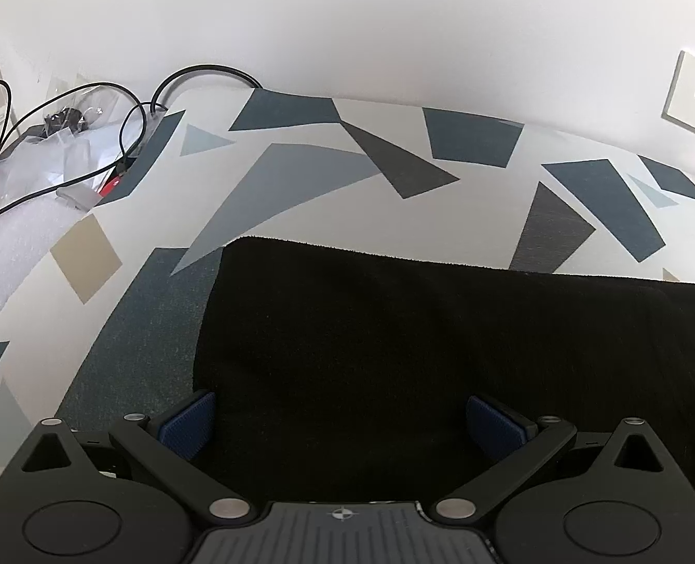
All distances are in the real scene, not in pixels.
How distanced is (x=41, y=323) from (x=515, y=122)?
0.454 m

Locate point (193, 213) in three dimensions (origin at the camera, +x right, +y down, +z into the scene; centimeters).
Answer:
(-11.1, -5.1, 26.2)

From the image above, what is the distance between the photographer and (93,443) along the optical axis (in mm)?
77

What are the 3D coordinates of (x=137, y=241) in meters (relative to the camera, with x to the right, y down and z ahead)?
(-0.148, -0.030, 0.245)

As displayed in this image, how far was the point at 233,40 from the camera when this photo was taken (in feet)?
1.143

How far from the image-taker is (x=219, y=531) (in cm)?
5.0

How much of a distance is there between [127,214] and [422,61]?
31.3 cm

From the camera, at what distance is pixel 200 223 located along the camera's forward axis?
0.831 ft

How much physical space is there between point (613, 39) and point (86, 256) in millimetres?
523

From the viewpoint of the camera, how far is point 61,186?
271mm

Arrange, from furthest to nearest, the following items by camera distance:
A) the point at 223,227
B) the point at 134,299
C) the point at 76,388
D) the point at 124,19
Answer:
the point at 124,19, the point at 223,227, the point at 134,299, the point at 76,388

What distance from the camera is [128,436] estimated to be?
79mm

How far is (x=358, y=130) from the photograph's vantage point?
0.327m

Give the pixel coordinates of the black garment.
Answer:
(417, 355)

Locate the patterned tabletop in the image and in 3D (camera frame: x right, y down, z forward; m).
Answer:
[287,179], at (-0.044, -0.076, 0.279)

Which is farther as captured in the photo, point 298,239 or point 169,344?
point 298,239

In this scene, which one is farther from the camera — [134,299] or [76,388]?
[134,299]

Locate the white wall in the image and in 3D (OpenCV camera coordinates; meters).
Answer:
(391,24), at (0.044, -0.258, 0.323)

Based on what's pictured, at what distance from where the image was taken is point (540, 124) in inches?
14.39

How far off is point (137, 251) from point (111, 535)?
23.0 centimetres
